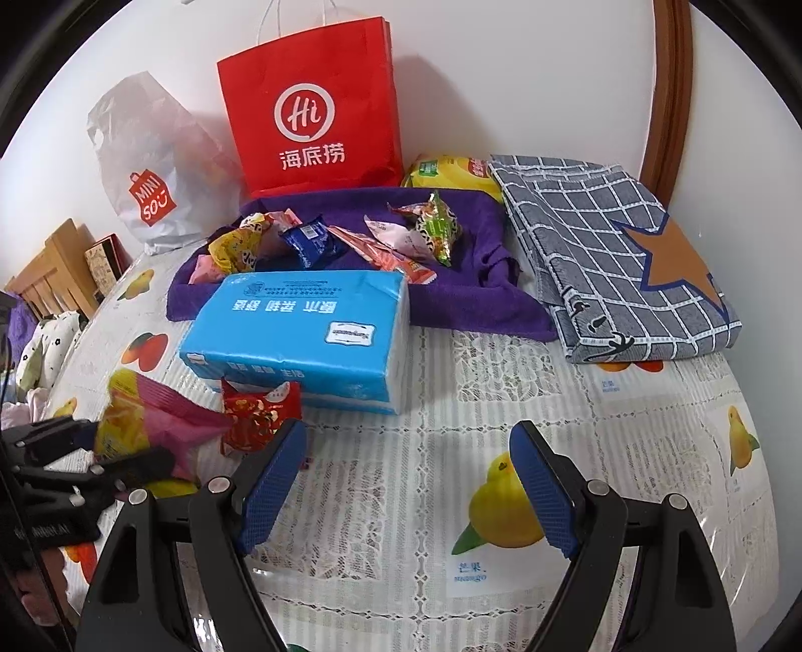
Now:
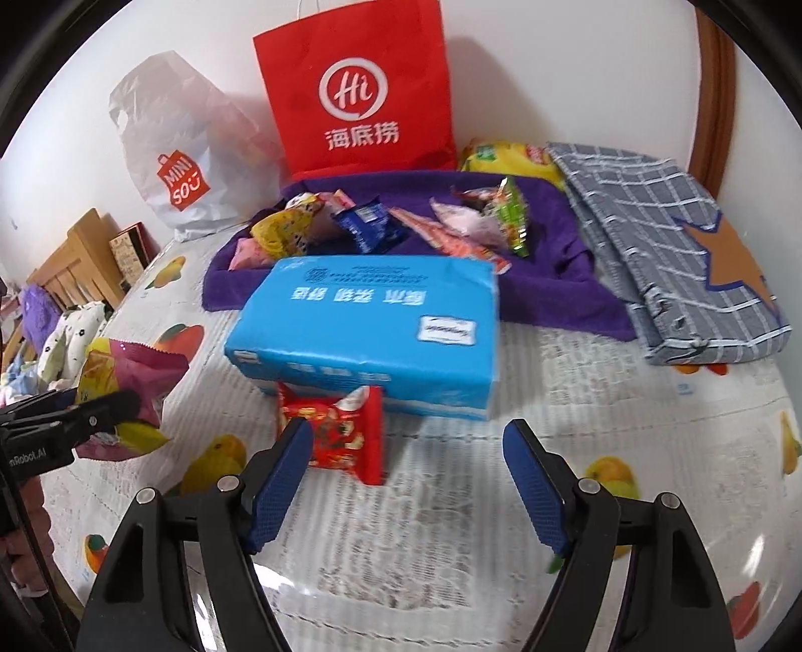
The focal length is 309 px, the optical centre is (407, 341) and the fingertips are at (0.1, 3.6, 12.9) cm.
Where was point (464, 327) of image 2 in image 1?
[364, 331]
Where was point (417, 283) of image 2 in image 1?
[332, 294]
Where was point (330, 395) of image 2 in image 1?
[261, 391]
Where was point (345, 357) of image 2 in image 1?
[268, 357]
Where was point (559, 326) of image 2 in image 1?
[477, 330]
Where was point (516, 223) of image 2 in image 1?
[441, 236]
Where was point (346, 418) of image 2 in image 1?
[271, 409]
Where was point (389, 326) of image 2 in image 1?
[305, 331]
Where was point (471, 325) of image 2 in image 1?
[370, 329]
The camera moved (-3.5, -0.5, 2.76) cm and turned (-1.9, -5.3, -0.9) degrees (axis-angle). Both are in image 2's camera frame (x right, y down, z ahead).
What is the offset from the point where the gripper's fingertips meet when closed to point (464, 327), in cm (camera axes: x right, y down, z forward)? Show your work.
Same point in image 1: (364, 331)
Lens distortion: small
With the camera's turn undone = (364, 331) rotated by (1.9, 5.3, 0.9) degrees = (393, 320)
Parallax in x = 393 - 464 = -71 px
Pixels from centre = 393 - 407 = -14 px
Depth = (focal length * move right - pixels from centre * move ahead) / parallax = (309 * (-3.5) - (-14) * 2.76) / (-71) = (-1081.5 - (-38.64)) / (-71) = -1042.86 / (-71) = 14.7 cm
Right of the camera = (x - centre x) * depth / focal length = (464 - 407) * 14.7 / 309 = 2.7 cm
Down from the camera = (y - centre y) * depth / focal length = (327 - 341) * 14.7 / 309 = -0.7 cm
From the fingertips = (right, down, depth) - fingertips = (2.7, -0.7, 14.7) - (0.1, 3.6, 12.9) = (2.6, -4.3, 1.8) cm
Would closing now pinch that exact spot? no
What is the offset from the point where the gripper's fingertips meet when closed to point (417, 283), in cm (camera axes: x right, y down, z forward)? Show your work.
Same point in image 1: (332, 294)
Lens distortion: small
With the camera's turn undone = (332, 294) rotated by (1.9, 5.3, 0.9) degrees = (362, 283)
Parallax in x = 362 - 417 = -55 px
Pixels from centre = 362 - 407 = -45 px
Depth = (focal length * move right - pixels from centre * move ahead) / parallax = (309 * (-3.5) - (-45) * 2.76) / (-55) = (-1081.5 - (-124.2)) / (-55) = -957.3 / (-55) = 17.4 cm
Right of the camera = (x - centre x) * depth / focal length = (417 - 407) * 17.4 / 309 = 0.6 cm
Down from the camera = (y - centre y) * depth / focal length = (283 - 341) * 17.4 / 309 = -3.3 cm
From the fingertips = (right, down, depth) - fingertips = (0.6, -3.3, 17.4) - (0.1, 3.6, 12.9) = (0.5, -6.9, 4.5) cm
Would closing now pinch that exact spot? no
